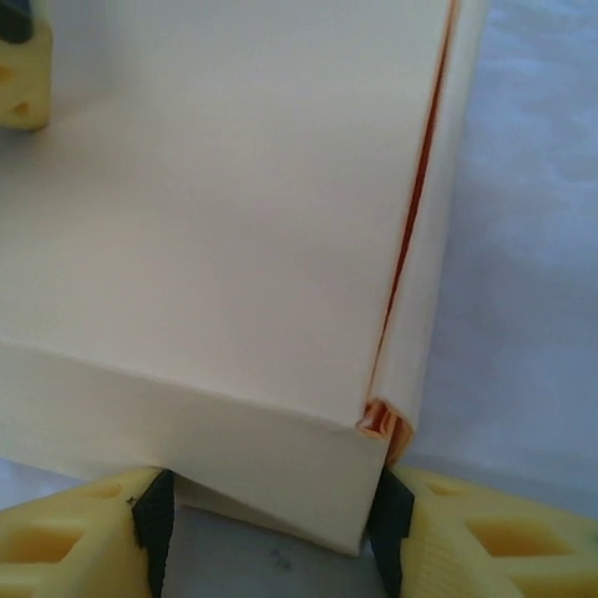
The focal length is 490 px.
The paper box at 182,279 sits 4.4 cm from the gripper's fingertips.
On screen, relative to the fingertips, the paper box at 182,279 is higher.
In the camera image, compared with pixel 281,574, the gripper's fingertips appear higher.
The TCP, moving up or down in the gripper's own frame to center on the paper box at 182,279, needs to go 4.1 cm up.
